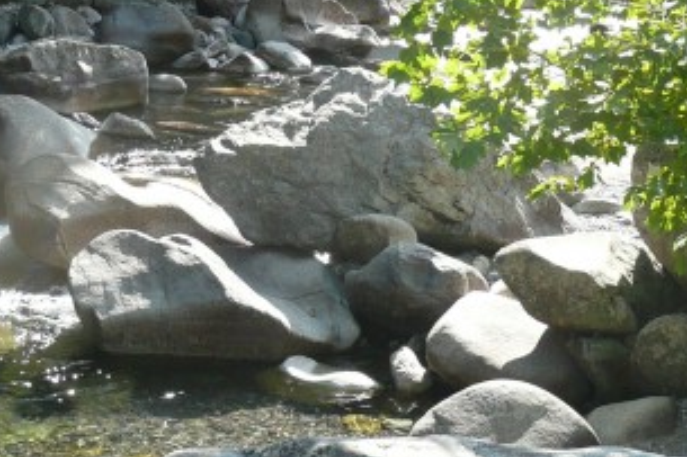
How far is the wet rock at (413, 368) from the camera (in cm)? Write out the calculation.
Edges: (394, 351), (423, 395)
Actual size: about 26.1 cm
Size in pixels = sqrt((423 - 394)^2 + (395 - 351)^2) = 53 px
Focal length: about 1570 px
Depth = focal length * actual size / size in pixels = 1570 * 26.1 / 53 = 773.2 cm
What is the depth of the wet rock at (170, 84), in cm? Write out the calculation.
Edges: (148, 82), (187, 85)
Actual size: about 38.7 cm
Size in pixels = sqrt((187 - 148)^2 + (85 - 82)^2) = 39 px
Depth = focal length * actual size / size in pixels = 1570 * 38.7 / 39 = 1557.9 cm
